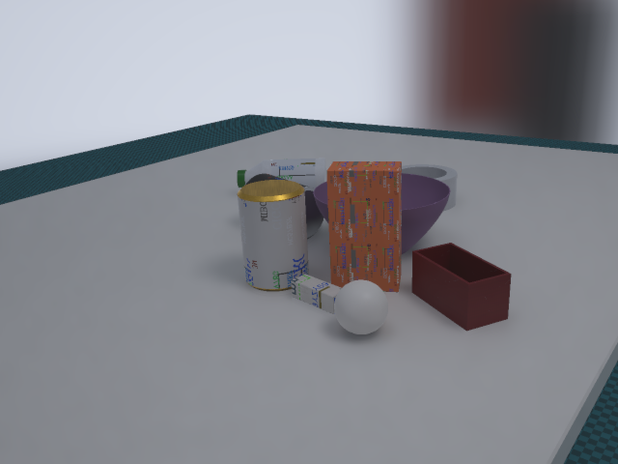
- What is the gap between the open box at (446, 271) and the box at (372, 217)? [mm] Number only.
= 14
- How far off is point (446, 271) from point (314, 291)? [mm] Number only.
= 136
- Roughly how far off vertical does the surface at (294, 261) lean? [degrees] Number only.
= 0
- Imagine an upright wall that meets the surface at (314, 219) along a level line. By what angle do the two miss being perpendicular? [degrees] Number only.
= 90
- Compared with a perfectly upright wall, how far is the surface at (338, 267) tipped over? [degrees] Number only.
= 0
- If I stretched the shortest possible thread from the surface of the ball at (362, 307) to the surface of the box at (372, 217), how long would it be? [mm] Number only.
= 61
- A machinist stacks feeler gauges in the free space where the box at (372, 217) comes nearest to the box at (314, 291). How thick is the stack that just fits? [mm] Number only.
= 20
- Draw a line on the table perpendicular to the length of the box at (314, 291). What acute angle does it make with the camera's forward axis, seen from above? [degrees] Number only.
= 46
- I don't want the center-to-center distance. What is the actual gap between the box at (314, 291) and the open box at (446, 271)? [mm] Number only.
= 76
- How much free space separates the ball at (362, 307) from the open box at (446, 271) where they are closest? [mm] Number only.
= 61
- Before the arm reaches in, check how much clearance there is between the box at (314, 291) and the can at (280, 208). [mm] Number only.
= 11
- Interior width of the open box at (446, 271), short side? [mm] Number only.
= 43
